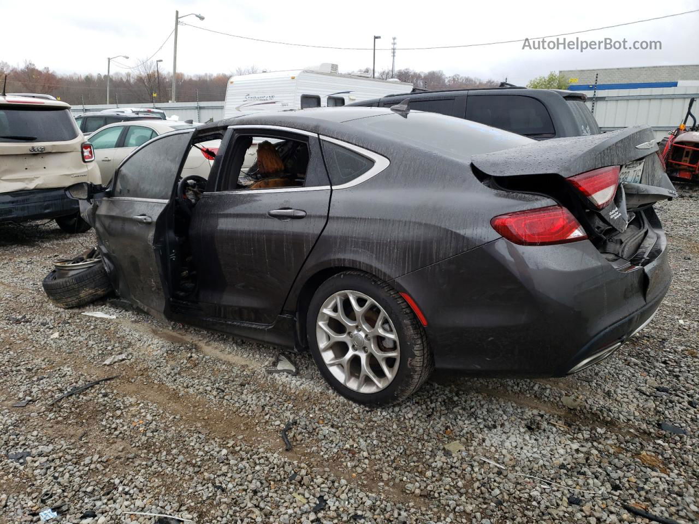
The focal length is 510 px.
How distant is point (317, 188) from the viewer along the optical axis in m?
2.87

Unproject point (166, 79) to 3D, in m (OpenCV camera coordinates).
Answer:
(-20.93, -20.81, 58.72)

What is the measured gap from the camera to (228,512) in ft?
7.11

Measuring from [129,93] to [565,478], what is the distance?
64260mm

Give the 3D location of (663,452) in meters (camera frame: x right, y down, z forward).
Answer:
(1.49, 0.91, 2.44)

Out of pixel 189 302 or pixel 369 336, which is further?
pixel 189 302

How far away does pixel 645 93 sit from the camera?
72.8 feet

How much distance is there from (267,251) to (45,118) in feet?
17.9

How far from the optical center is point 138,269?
3844 millimetres

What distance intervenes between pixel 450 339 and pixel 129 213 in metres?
2.67

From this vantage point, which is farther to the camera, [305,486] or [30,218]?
[30,218]

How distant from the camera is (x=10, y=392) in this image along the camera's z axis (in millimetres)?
3191

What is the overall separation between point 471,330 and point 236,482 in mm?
1278

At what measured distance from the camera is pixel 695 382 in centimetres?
306

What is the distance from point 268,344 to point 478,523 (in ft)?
5.43

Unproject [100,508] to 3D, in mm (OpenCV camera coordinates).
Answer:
(-1065, 1056, 2201)

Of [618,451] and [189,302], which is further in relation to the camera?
[189,302]

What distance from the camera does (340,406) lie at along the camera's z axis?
293 cm

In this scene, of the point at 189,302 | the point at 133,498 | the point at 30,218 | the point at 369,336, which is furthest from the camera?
the point at 30,218

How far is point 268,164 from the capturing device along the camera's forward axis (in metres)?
3.64

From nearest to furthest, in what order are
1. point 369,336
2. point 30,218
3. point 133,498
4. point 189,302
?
point 133,498, point 369,336, point 189,302, point 30,218

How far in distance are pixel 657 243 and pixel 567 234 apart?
98 cm

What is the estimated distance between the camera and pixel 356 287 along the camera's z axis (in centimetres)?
265
